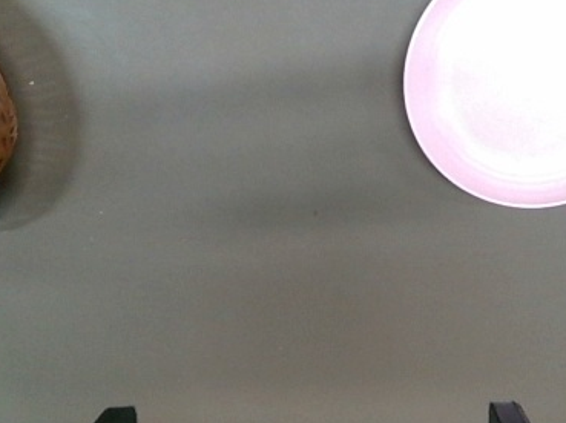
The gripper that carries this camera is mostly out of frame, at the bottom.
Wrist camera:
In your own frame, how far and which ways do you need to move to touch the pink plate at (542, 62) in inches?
right 6.2, up 5.1, forward 12.0

